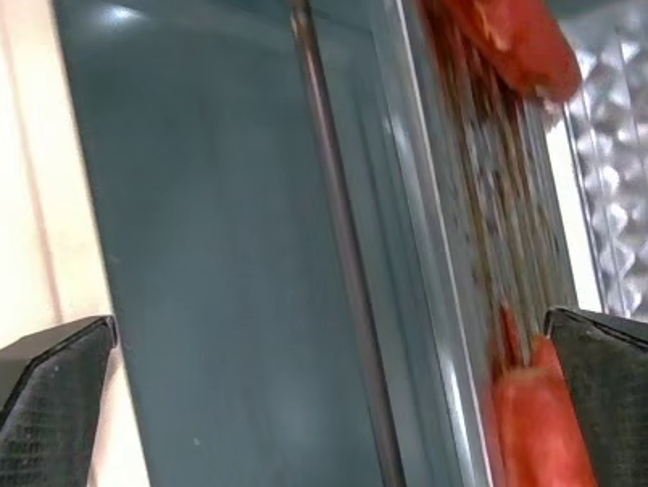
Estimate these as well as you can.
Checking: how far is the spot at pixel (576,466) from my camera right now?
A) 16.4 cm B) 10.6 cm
B
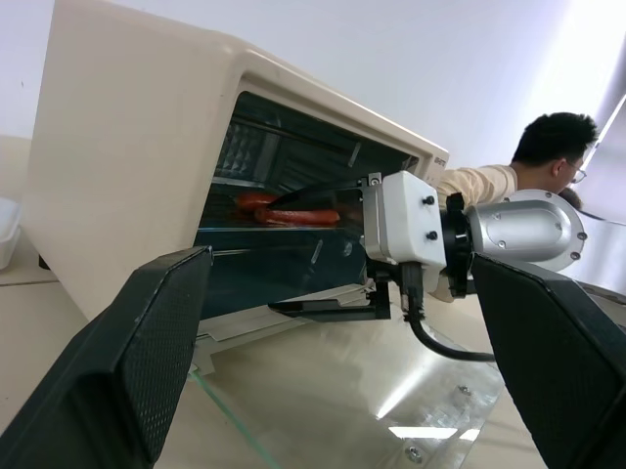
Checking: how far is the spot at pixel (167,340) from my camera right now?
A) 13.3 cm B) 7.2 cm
B
